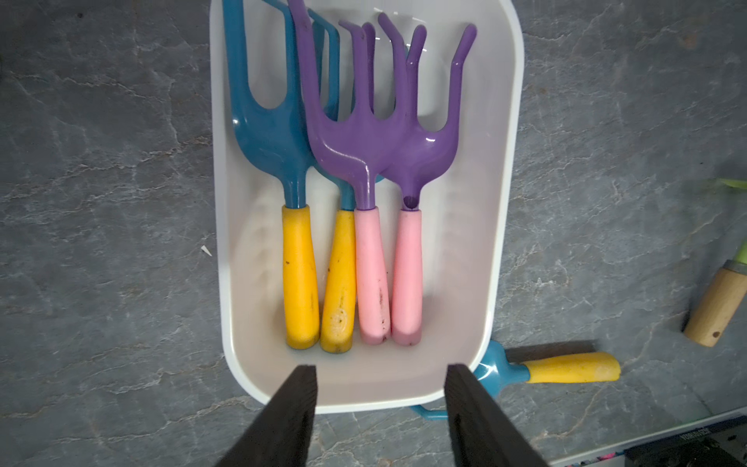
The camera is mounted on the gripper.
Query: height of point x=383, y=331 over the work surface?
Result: 2.8 cm
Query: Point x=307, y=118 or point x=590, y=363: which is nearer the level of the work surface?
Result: point x=590, y=363
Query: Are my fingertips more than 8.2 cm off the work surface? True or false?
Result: true
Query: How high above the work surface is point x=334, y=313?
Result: 2.8 cm
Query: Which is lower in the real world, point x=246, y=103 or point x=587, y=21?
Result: point x=587, y=21
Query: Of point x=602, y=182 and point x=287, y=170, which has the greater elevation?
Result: point x=287, y=170
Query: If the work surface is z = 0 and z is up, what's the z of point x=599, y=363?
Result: 2.1 cm
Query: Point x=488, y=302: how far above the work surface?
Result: 6.3 cm
